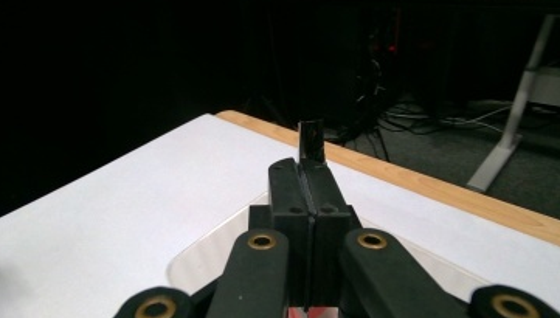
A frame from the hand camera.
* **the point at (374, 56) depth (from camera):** 177.5 cm
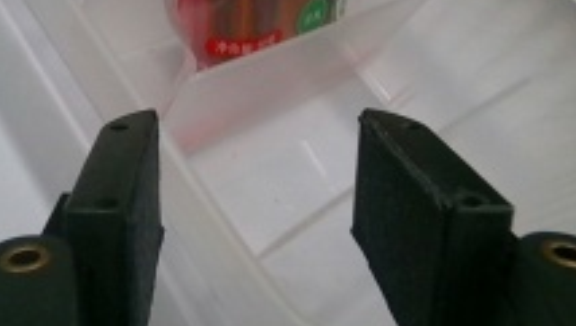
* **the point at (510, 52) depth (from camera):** 23.3 cm
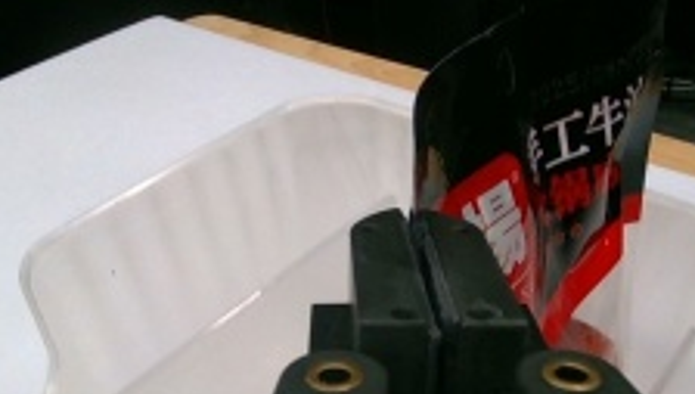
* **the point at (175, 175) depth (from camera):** 20.8 cm
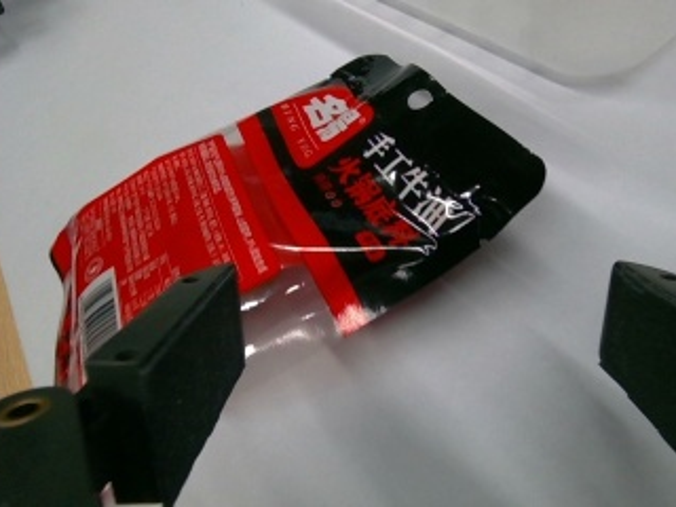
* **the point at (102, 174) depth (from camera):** 22.2 cm
